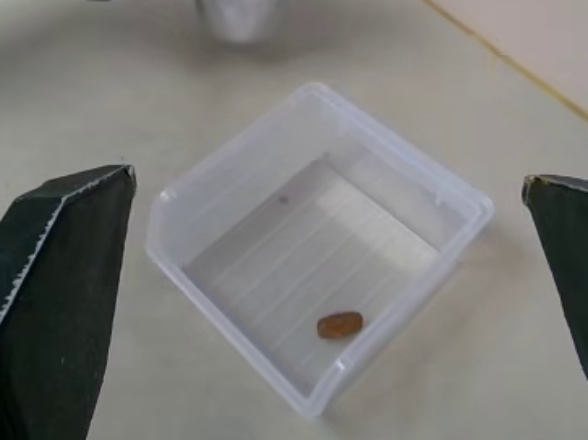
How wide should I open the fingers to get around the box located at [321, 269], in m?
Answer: I'd say 0.109 meters.
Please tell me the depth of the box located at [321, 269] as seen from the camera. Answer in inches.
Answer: I'd say 10.2 inches.
